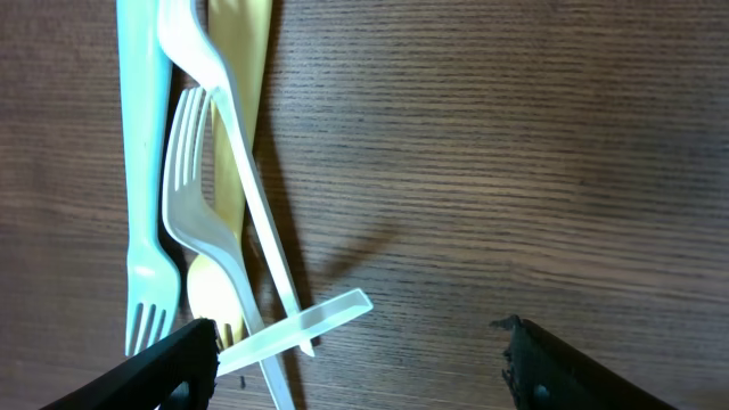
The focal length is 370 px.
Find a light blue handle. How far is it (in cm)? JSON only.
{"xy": [145, 66], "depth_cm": 13.1}
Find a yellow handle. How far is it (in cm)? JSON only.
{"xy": [239, 17], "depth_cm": 12.1}
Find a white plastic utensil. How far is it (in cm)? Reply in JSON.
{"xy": [308, 325], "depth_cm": 12.6}
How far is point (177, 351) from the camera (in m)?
0.077
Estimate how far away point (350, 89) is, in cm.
12.8
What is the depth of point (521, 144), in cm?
12.2
